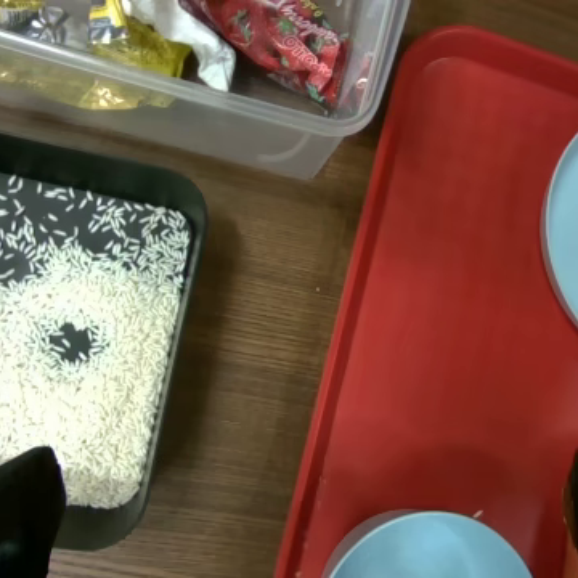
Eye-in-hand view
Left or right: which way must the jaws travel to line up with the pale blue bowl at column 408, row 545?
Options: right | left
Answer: right
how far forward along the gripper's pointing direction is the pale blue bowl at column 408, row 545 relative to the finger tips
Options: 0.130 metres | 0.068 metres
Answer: 0.130 metres
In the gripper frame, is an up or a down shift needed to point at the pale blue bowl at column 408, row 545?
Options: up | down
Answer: down
